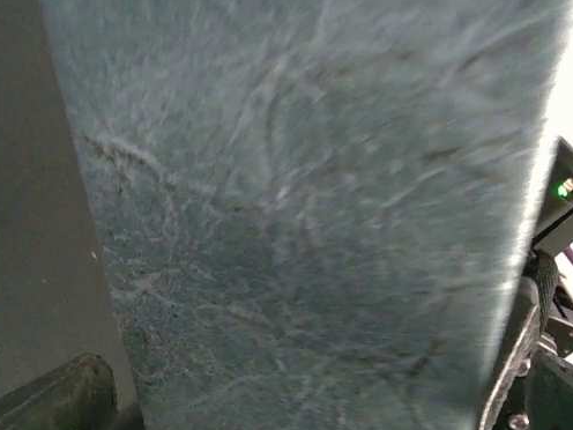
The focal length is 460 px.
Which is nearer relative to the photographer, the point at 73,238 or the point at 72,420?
the point at 72,420

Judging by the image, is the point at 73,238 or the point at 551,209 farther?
the point at 73,238

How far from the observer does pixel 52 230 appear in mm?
395

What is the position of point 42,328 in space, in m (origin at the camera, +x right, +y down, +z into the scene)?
(-0.180, 0.084, 0.345)

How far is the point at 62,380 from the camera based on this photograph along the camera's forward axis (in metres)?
0.080

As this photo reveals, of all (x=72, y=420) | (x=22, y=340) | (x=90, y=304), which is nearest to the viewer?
(x=72, y=420)

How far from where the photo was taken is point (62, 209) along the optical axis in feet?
1.365

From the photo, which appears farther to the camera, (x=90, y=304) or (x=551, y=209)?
(x=90, y=304)

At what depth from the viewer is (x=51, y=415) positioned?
7.3 centimetres

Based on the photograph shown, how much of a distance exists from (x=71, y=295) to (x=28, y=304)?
0.038 m

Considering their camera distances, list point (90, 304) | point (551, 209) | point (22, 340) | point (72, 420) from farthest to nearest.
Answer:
point (90, 304)
point (22, 340)
point (551, 209)
point (72, 420)

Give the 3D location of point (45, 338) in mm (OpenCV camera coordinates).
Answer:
(-177, 91, 343)

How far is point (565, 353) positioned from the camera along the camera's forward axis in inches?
10.25

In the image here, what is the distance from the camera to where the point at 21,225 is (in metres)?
0.372

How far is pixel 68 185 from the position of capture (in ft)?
1.426

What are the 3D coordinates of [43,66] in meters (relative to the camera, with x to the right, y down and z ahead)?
(-0.248, -0.151, 0.481)

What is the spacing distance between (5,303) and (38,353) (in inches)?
1.66

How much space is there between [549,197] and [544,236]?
2.5 cm

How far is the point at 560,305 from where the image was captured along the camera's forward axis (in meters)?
0.253

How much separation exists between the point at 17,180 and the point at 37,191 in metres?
0.017

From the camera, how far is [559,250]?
231 millimetres

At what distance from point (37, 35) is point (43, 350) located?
0.340m
